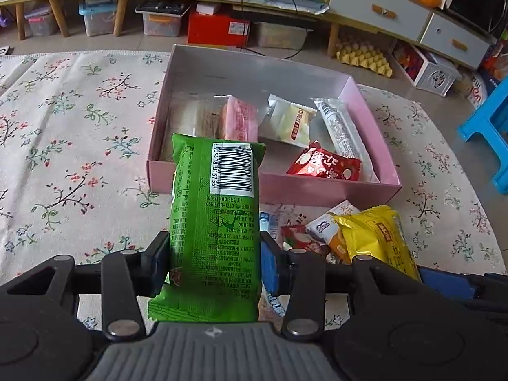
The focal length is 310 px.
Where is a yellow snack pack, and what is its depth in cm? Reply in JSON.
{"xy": [372, 232], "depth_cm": 16.3}
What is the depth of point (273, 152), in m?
0.331
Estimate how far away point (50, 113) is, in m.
0.326
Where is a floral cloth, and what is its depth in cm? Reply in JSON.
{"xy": [30, 169], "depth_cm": 27.5}
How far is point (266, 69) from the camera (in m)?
0.391
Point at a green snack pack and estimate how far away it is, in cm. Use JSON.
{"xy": [214, 283], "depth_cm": 12.2}
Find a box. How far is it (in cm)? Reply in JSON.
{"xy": [434, 74], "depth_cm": 110.4}
